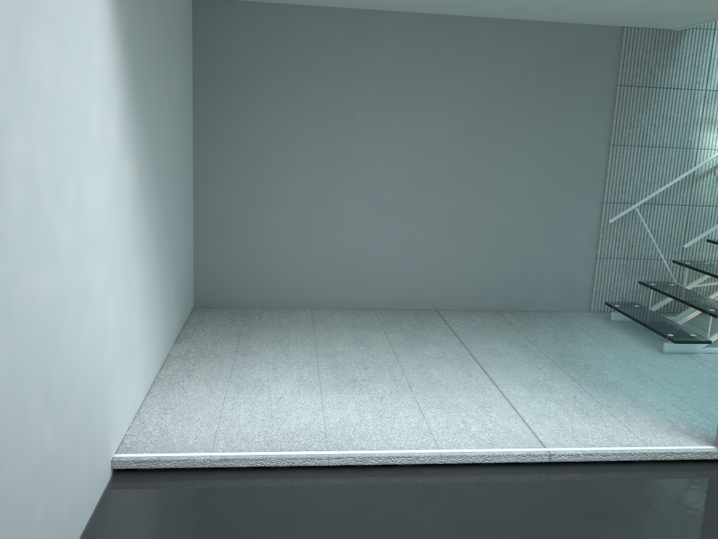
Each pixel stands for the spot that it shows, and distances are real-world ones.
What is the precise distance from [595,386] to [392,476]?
4.49ft

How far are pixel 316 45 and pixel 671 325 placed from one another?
288 cm

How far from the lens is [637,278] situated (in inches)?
179

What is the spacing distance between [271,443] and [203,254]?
2.00 metres

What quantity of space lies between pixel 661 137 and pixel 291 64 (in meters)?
2.62

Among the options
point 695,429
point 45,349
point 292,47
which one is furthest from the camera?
point 292,47

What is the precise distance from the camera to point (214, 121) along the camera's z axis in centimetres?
403

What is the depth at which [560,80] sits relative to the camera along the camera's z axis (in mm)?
4226

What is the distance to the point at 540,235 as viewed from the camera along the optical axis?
14.5ft

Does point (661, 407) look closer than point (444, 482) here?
No

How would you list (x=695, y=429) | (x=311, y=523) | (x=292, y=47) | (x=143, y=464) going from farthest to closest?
(x=292, y=47) > (x=695, y=429) > (x=143, y=464) > (x=311, y=523)

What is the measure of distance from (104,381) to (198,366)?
1.03m

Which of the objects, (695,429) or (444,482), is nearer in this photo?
(444,482)

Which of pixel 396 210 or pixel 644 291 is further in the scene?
pixel 644 291

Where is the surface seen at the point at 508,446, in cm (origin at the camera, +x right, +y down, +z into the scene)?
(61, 81, 254)

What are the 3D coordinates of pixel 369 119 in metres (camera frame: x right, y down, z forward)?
(0.07, -0.85, 4.14)

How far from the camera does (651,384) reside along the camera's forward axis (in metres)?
3.24

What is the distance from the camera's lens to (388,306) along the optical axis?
14.4ft

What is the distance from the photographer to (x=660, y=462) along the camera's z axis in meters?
2.57

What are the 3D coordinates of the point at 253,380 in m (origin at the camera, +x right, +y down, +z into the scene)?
(-0.52, 0.66, 3.07)

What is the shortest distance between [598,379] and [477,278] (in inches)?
51.7

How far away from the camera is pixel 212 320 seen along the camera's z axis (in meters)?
3.97

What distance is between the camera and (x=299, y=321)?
404cm
